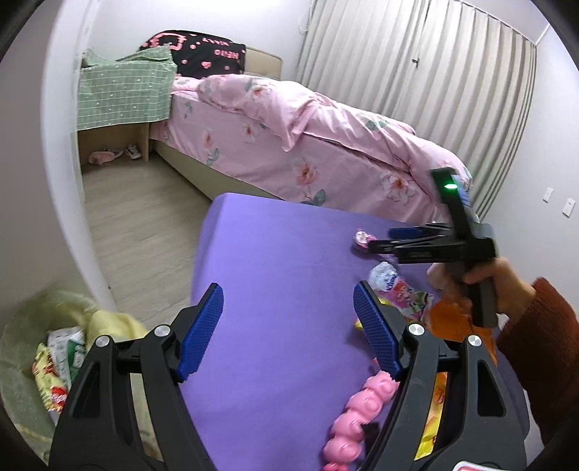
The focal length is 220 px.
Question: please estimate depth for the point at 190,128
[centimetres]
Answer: 110.8 cm.

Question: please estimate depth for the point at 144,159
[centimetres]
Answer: 146.4 cm.

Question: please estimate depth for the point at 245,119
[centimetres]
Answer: 83.5 cm.

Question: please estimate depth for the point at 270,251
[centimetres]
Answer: 31.0 cm.

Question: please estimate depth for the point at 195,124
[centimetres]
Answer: 106.6 cm.

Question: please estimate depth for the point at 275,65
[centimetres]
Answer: 210.0 cm.

